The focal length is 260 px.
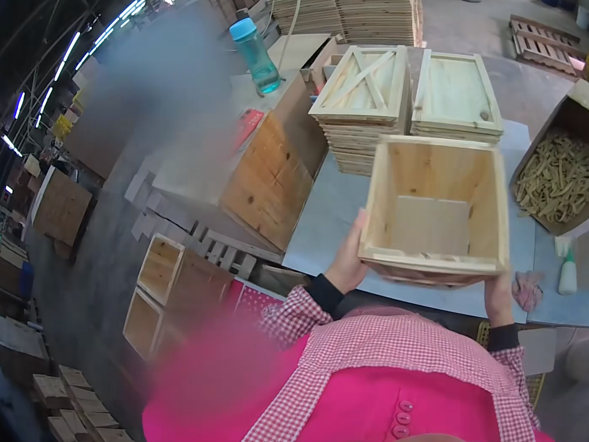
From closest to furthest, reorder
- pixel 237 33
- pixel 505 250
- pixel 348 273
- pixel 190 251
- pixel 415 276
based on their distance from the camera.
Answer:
pixel 505 250
pixel 348 273
pixel 415 276
pixel 237 33
pixel 190 251

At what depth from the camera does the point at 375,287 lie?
26.89 inches

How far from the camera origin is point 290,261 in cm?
84.3

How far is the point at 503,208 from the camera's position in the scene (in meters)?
0.315

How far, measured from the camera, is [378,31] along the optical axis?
1285 millimetres

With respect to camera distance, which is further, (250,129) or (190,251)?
(190,251)

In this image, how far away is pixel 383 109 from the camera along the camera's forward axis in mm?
582

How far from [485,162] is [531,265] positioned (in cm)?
44.4

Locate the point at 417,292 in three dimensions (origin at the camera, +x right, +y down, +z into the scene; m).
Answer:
(0.338, 0.208, 0.659)

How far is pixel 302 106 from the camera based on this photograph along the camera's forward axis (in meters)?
0.797

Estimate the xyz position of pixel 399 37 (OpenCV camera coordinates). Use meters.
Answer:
(0.609, -1.169, 1.258)

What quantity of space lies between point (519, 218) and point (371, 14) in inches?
55.88

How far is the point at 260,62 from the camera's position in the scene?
0.651 m

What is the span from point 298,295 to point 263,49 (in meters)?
0.653

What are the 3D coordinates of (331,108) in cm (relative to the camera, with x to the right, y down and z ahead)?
(9.0, -30.3, 65.3)

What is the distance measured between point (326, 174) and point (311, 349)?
2.481 feet

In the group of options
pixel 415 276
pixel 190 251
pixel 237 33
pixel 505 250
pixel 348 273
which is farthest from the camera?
pixel 190 251

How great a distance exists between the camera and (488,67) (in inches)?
35.07

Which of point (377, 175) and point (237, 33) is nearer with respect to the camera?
point (377, 175)

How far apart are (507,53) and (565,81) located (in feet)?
4.710

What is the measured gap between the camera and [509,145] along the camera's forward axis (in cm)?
72.1

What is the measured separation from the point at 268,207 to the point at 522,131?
1025 mm

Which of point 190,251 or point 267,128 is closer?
point 267,128
